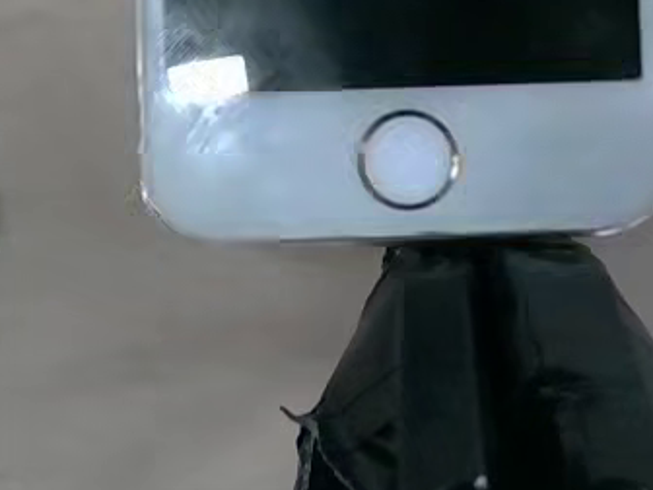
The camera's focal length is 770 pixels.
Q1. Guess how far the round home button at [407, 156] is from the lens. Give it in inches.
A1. 3 inches

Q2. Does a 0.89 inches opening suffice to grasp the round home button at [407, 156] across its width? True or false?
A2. true

